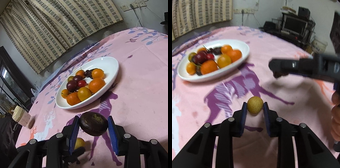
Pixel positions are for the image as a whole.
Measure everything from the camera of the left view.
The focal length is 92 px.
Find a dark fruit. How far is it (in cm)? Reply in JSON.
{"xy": [93, 125], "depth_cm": 10.7}
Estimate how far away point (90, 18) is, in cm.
74.5
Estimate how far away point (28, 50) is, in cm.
93.9
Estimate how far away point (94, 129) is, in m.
0.106
